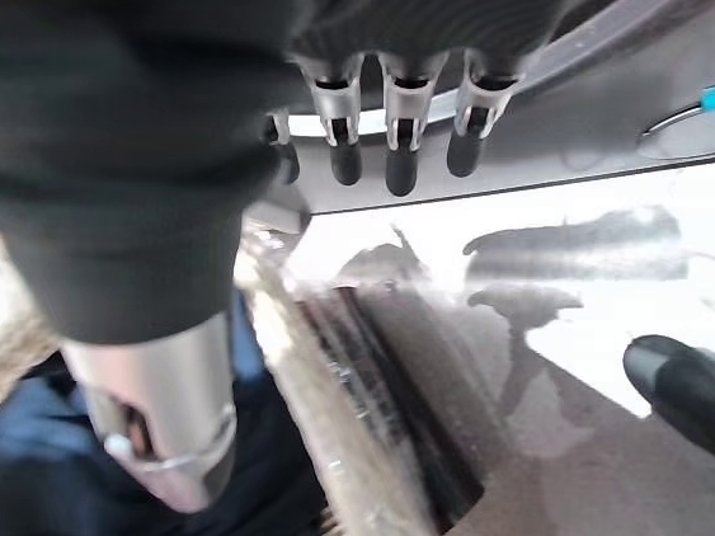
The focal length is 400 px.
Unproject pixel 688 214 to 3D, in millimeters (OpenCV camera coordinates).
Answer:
(358, -58, 440)

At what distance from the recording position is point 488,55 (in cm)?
8.6

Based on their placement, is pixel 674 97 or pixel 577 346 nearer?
pixel 674 97

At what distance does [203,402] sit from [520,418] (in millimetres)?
502

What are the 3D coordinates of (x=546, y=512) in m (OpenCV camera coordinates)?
(0.216, 0.279, 0.454)

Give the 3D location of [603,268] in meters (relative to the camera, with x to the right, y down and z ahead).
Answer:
(0.290, 0.001, 0.477)

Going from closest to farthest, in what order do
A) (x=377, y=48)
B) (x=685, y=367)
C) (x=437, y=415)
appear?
(x=377, y=48) < (x=685, y=367) < (x=437, y=415)

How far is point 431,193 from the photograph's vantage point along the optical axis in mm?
588

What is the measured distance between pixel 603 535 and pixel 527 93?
45.1 centimetres

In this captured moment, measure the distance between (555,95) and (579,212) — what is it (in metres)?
0.222

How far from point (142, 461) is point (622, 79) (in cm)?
37.2

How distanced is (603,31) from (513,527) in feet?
1.654

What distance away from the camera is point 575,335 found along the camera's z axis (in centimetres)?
47.8

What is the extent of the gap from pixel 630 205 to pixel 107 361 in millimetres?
547

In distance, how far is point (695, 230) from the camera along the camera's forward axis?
43.5 centimetres

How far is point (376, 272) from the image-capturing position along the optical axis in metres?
0.670

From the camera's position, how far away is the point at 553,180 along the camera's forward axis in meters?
0.497

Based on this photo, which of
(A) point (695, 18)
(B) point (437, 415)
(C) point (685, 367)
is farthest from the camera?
(B) point (437, 415)

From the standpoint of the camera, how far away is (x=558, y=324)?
492mm

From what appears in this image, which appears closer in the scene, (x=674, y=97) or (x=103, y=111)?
(x=103, y=111)

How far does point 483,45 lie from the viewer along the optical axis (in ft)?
0.253

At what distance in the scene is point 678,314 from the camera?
0.430 metres
